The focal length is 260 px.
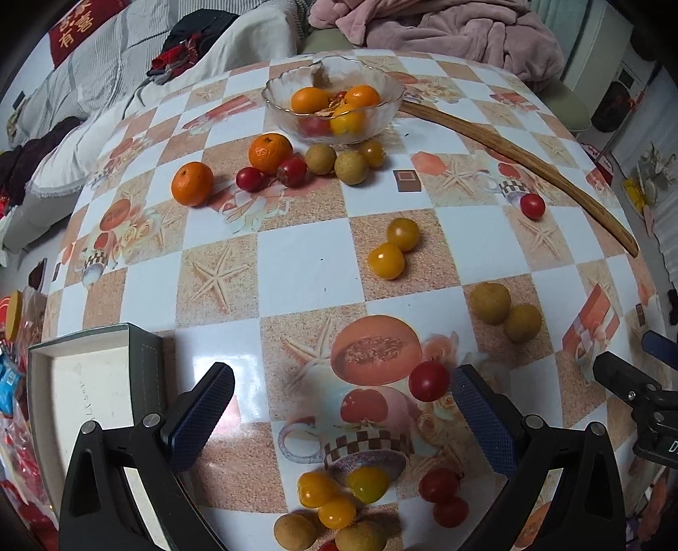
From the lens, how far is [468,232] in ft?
0.573

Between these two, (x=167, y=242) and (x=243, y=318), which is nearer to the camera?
(x=243, y=318)

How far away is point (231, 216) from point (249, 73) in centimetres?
28.5

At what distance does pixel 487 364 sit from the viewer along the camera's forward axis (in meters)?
0.141

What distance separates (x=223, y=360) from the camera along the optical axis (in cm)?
14.8

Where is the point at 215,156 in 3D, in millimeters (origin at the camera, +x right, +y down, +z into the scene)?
(-126, -133, 215)

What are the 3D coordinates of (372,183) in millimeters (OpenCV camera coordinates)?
(24, -83, 192)

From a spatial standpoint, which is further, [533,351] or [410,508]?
[533,351]

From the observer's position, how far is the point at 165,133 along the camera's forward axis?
0.245m

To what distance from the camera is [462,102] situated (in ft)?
0.802

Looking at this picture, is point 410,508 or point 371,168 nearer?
point 410,508

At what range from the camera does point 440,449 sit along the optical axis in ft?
0.411

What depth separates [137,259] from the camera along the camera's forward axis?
0.583 ft

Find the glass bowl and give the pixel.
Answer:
[332, 99]

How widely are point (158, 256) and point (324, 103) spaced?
0.203m

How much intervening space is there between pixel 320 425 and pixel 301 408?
0.015m

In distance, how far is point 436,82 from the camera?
262 mm

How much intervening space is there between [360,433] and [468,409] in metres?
0.068

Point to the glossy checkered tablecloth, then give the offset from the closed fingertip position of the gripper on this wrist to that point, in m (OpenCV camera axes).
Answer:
[201,344], offset (-0.092, 0.001, 0.021)
